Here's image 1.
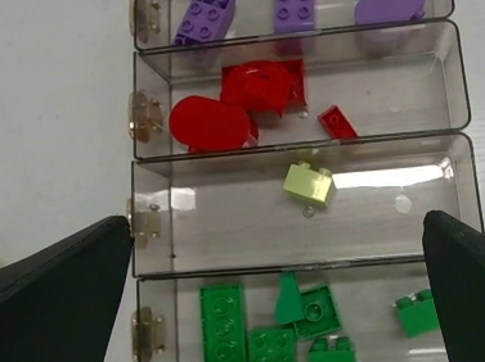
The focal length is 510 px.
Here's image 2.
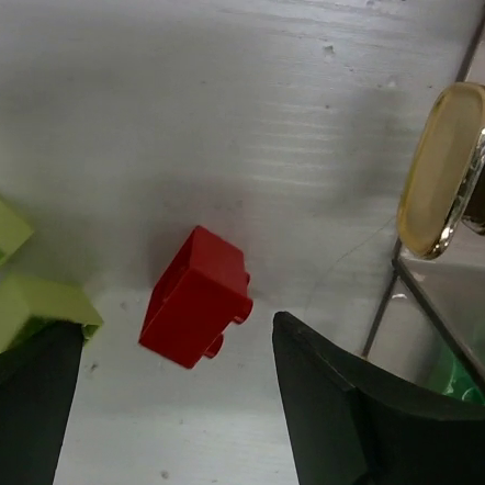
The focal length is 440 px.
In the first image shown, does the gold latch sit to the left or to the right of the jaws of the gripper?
left
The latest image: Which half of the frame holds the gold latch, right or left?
right
